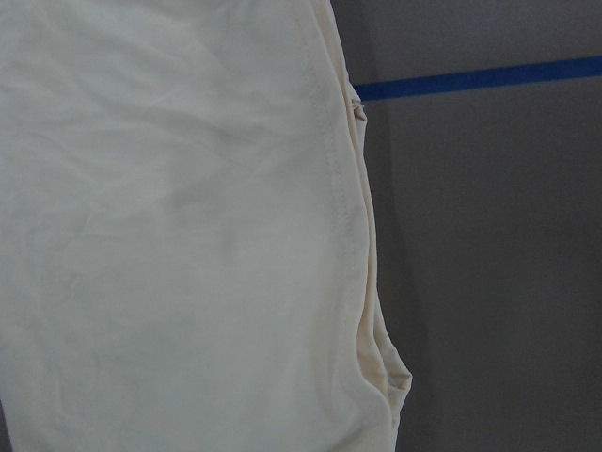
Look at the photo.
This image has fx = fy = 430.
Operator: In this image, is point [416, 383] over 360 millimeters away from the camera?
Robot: No
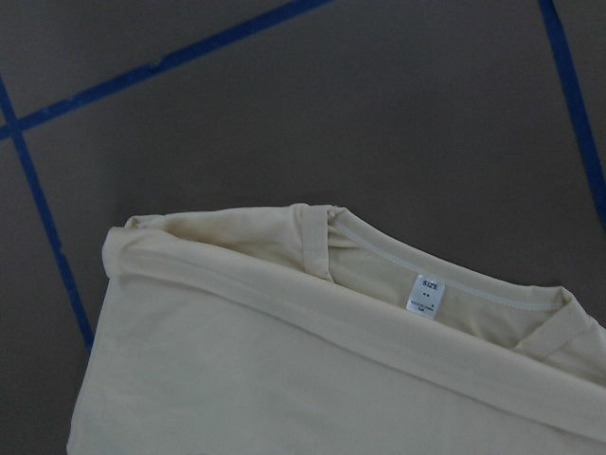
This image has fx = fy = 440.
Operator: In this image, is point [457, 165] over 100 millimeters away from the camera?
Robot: Yes
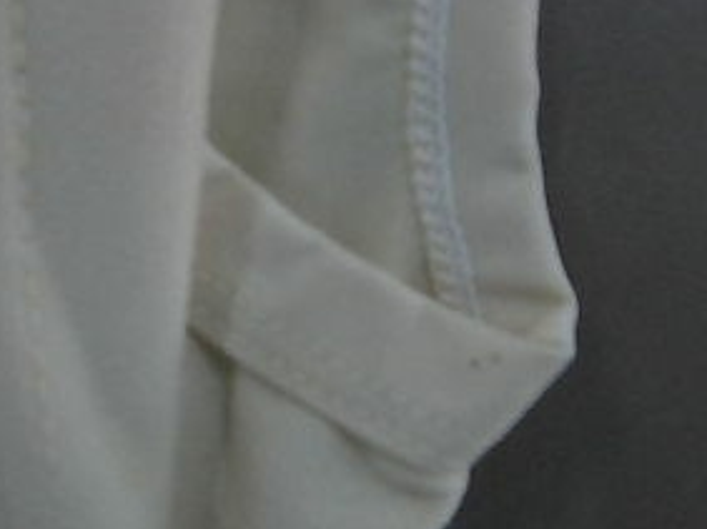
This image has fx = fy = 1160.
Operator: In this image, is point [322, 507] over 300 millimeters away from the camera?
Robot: No
